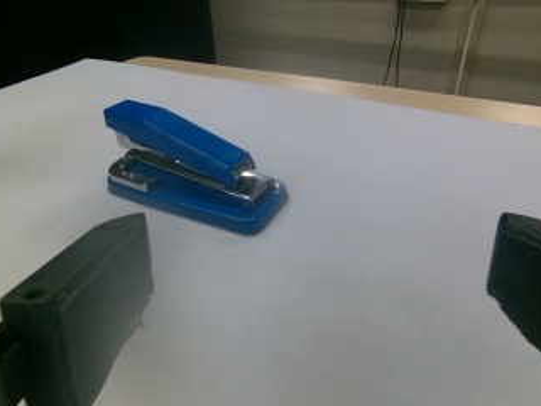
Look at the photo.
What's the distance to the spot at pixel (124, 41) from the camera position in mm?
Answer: 990 millimetres
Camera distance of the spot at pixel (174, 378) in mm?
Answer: 159 millimetres
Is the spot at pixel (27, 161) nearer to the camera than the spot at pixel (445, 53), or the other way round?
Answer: the spot at pixel (27, 161)
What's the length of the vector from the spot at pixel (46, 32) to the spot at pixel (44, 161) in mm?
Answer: 675 millimetres
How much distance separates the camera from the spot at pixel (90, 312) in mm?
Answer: 67 millimetres
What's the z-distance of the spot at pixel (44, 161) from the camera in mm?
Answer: 325 millimetres
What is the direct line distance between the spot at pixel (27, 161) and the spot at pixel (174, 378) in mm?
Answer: 264 millimetres
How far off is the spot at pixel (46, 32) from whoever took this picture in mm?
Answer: 826 millimetres
